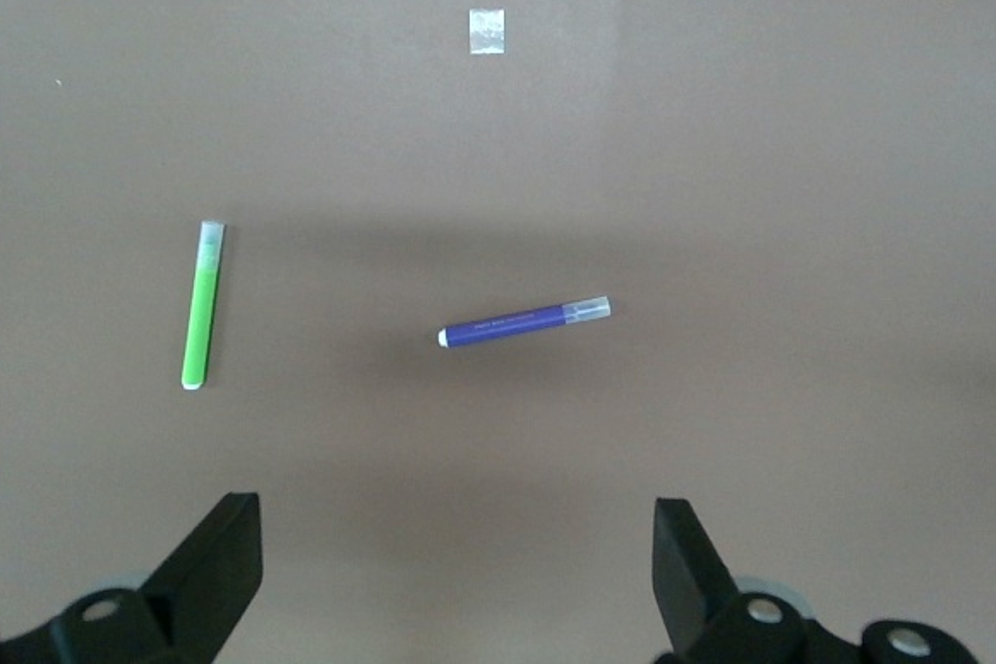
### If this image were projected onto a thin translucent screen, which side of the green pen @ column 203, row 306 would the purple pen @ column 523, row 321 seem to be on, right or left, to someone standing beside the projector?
right

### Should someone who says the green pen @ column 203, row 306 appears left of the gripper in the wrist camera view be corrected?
no

